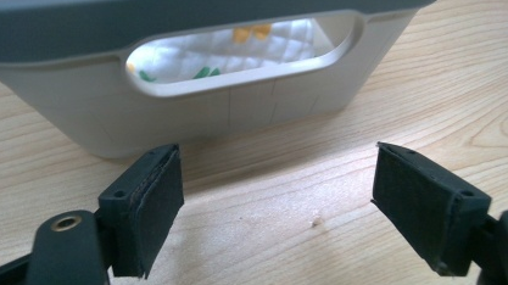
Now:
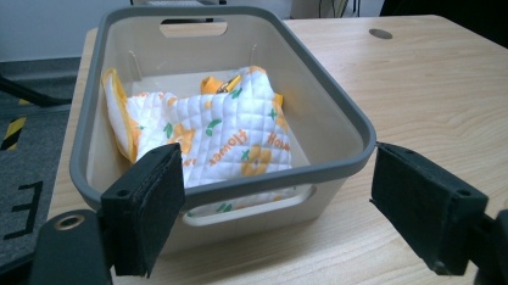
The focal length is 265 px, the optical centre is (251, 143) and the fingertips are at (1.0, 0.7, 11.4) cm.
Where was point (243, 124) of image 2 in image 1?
out of view
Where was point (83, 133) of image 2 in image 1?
out of view
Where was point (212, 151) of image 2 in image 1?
out of view
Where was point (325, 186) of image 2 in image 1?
[377, 31]
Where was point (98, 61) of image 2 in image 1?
out of view
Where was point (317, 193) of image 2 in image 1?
[361, 42]
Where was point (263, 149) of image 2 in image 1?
out of view
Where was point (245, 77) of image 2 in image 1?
out of view
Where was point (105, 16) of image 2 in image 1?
out of view
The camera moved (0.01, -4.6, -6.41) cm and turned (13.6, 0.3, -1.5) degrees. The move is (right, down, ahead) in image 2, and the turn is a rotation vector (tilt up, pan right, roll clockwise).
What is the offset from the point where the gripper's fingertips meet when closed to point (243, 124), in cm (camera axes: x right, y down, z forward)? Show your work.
Same point in image 1: out of view, so can't triangulate
Depth by eye ≈ 18.2 cm
Right of the camera = (x − centre x) × depth ÷ focal length = (243 − 251) × 18.2 ÷ 265 = -0.5 cm
Down from the camera = (y − centre y) × depth ÷ focal length = (124 − 143) × 18.2 ÷ 265 = -1.3 cm
Offset = (right, down, depth) − fingertips = (-0.5, -1.3, 18.2) − (1.0, 0.7, 11.4) = (-1.5, -2.0, 6.8) cm
If I closed now, would that point be between the fingertips? no
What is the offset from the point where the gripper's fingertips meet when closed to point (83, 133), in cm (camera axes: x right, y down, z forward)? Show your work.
Same point in image 1: out of view, so can't triangulate
Depth by eye ≈ 15.7 cm
Right of the camera = (x − centre x) × depth ÷ focal length = (83 − 251) × 15.7 ÷ 265 = -10.0 cm
Down from the camera = (y − centre y) × depth ÷ focal length = (133 − 143) × 15.7 ÷ 265 = -0.6 cm
Offset = (right, down, depth) − fingertips = (-10.0, -0.6, 15.7) − (1.0, 0.7, 11.4) = (-11.0, -1.3, 4.3) cm
If I closed now, would that point be between the fingertips? no
